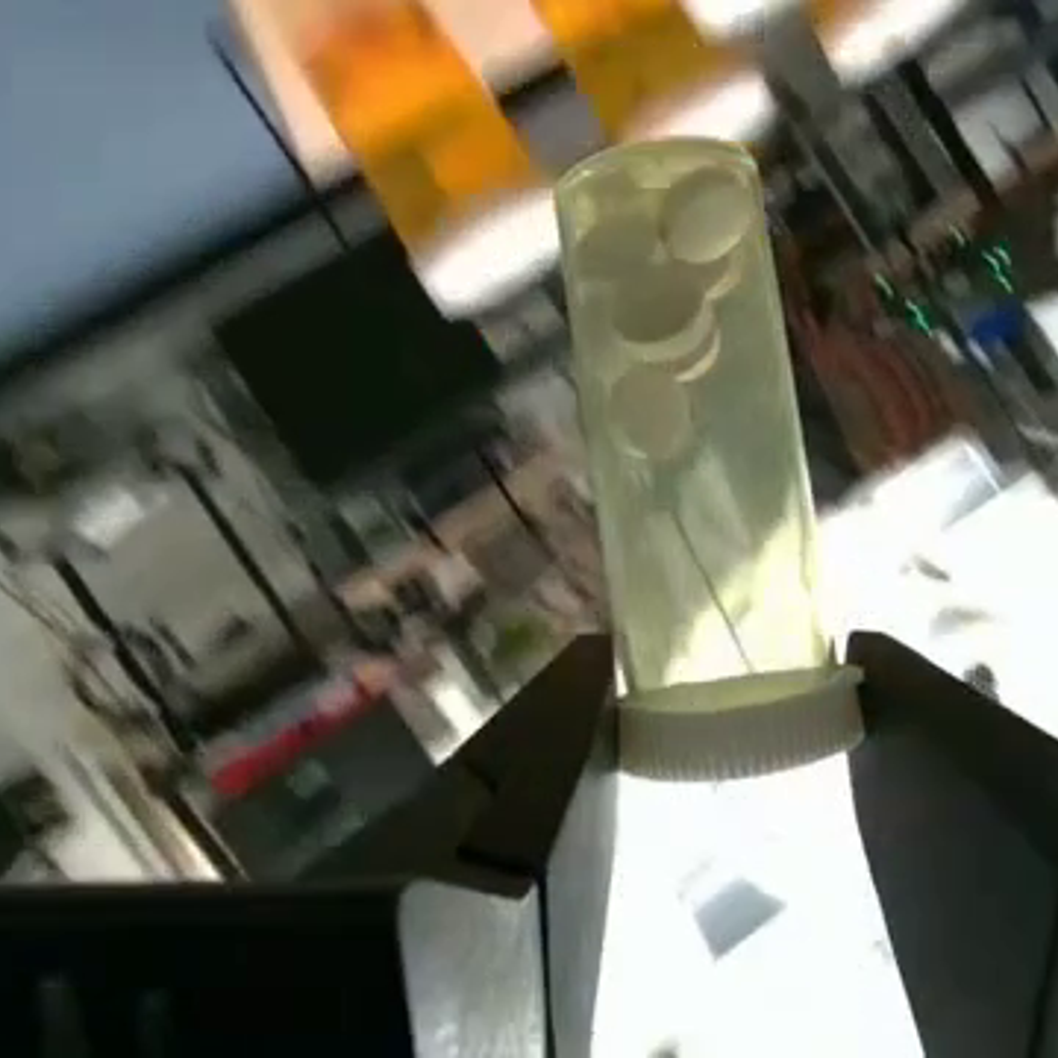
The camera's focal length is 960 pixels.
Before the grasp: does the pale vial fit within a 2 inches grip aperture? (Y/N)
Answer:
Y
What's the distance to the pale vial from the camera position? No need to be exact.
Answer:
4 inches
